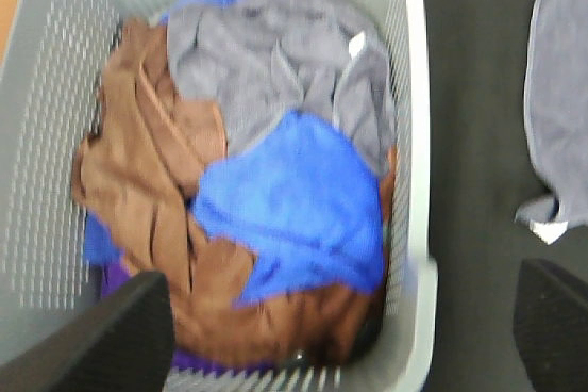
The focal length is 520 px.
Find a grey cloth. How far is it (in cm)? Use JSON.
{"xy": [284, 49], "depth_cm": 45.0}
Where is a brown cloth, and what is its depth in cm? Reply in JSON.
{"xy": [138, 168], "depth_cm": 41.0}
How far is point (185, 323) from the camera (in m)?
0.39
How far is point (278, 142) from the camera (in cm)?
42.9
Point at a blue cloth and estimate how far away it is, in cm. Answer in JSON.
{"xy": [296, 198], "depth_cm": 40.5}
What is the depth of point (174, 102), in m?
0.43
